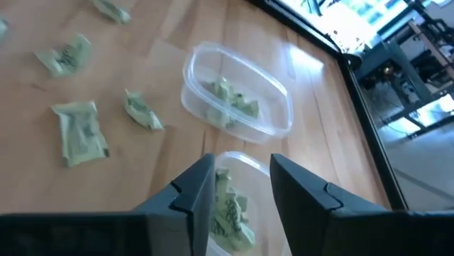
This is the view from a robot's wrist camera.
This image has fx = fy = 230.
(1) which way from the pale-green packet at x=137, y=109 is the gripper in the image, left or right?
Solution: right
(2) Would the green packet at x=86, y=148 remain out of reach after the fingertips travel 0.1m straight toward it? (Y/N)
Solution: Y
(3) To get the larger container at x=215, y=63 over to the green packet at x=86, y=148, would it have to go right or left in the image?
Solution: left
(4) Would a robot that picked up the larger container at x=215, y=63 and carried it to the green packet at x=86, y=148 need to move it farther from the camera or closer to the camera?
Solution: closer
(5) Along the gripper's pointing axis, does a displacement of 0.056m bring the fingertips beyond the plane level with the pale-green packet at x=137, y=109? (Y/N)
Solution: N
